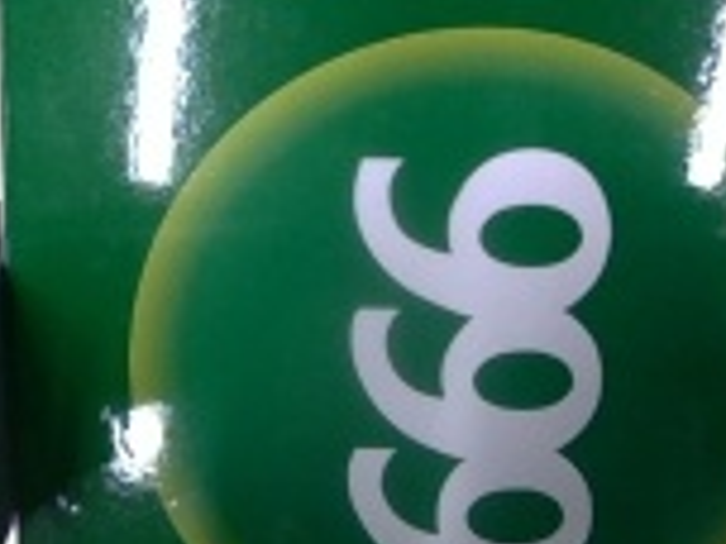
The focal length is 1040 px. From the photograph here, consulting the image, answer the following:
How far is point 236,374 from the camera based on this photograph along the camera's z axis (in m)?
0.084

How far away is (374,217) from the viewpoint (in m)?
0.081

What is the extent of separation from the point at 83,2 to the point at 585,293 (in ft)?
0.148

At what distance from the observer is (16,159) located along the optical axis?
3.19 inches

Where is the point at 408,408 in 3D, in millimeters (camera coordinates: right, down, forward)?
(4, 11, 84)

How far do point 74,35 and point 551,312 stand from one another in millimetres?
43

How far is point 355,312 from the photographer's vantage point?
3.24 inches

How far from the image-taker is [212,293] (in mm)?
82

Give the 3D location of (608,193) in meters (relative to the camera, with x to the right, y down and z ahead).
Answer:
(0.019, -0.006, 0.081)

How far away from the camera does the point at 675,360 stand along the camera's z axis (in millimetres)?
84

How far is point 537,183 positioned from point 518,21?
1.3 centimetres

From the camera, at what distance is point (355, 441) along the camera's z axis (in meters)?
0.085

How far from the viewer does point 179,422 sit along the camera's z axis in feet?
0.278

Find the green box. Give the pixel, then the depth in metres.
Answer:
(484, 307), 0.082 metres

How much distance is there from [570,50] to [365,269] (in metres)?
0.023
